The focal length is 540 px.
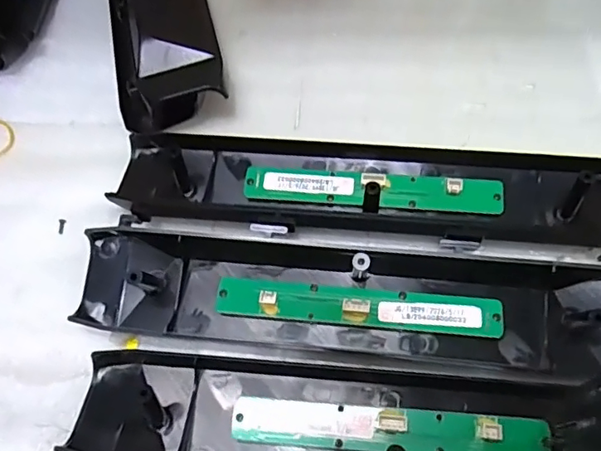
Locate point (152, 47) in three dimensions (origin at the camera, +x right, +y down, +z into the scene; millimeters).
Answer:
(-85, -101, 312)

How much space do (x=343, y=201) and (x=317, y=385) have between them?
9.7 centimetres

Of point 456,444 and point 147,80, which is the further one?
point 147,80

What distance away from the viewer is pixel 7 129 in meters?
0.34

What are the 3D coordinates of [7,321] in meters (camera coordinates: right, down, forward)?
(-0.149, 0.049, 0.280)

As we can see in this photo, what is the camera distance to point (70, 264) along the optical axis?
0.29 m

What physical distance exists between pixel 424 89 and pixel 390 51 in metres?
0.04

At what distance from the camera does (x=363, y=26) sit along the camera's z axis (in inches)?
14.55

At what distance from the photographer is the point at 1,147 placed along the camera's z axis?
33.3cm

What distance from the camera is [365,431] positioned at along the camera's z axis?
0.24 meters

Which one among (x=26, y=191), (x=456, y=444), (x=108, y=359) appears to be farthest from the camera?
(x=26, y=191)

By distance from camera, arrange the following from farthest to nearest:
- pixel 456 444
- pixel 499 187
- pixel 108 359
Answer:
1. pixel 499 187
2. pixel 108 359
3. pixel 456 444

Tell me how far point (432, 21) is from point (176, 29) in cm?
16.7

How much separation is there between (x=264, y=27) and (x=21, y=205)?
192 mm

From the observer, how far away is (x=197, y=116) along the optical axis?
1.049 feet

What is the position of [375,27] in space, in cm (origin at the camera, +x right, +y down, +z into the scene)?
(5.1, -13.4, 36.7)

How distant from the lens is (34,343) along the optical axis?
27.5 cm

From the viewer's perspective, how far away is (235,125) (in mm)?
324

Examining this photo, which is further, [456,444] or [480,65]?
[480,65]

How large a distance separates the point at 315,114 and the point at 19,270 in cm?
18.6

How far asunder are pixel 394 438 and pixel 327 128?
176 millimetres

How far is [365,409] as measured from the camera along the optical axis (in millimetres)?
243

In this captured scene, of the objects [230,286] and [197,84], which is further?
[197,84]
